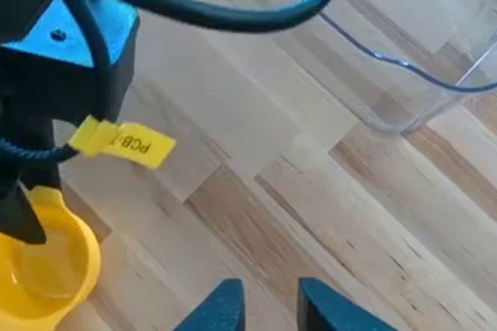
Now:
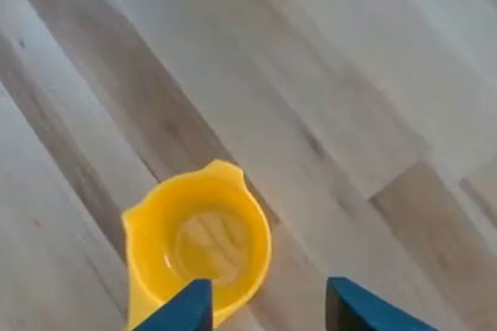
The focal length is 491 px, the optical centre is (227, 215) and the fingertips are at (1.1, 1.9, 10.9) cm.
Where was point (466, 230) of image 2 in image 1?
[262, 216]
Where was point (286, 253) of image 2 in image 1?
[119, 256]
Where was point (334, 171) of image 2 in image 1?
[154, 184]
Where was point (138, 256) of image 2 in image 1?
out of view
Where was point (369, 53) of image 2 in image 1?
[173, 85]
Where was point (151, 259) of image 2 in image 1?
out of view
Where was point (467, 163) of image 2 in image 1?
[258, 162]
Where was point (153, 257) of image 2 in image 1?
out of view
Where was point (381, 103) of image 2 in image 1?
[186, 123]
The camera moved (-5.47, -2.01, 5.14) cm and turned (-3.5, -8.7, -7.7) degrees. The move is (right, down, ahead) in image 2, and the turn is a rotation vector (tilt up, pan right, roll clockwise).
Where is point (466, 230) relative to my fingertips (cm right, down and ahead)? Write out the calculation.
In image 1: (262, 216)
Lens distortion: small
Corrected for the turn = (262, 216) rotated by (3.5, 8.7, 7.7) degrees = (340, 196)
Disparity in x = 340 - 466 = -126 px
Pixels from centre = 340 - 227 = 113 px
Depth = (focal length × move right - pixels from centre × move ahead) / disparity = (491 × (-5.47) - 113 × 5.14) / (-126) = (-2685.77 - 580.82) / (-126) = -3266.59 / (-126) = 25.9 cm
Right of the camera = (x - centre x) × depth / focal length = (466 - 227) × 25.9 / 491 = 12.6 cm
Down from the camera = (y - centre y) × depth / focal length = (230 - 215) × 25.9 / 491 = 0.8 cm
From the fingertips = (right, down, depth) - fingertips = (12.6, 0.8, 25.9) - (1.1, 1.9, 10.9) = (11.5, -1.1, 15.0) cm
Would the fingertips close on that exact spot? no
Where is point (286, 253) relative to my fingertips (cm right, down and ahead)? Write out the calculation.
In image 1: (119, 256)
Lens distortion: small
Corrected for the turn = (119, 256) rotated by (3.5, 8.7, 7.7) degrees = (193, 216)
Disparity in x = 193 - 286 = -93 px
Pixels from centre = 193 - 227 = -34 px
Depth = (focal length × move right - pixels from centre × move ahead) / disparity = (491 × (-5.47) - (-34) × 5.14) / (-93) = (-2685.77 - (-174.76)) / (-93) = -2511.01 / (-93) = 27.0 cm
Right of the camera = (x - centre x) × depth / focal length = (286 - 227) × 27.0 / 491 = 3.2 cm
Down from the camera = (y - centre y) × depth / focal length = (253 - 215) × 27.0 / 491 = 2.1 cm
From the fingertips = (right, down, depth) - fingertips = (3.2, 2.1, 27.0) - (1.1, 1.9, 10.9) = (2.1, 0.2, 16.1) cm
Would the fingertips close on that exact spot? no
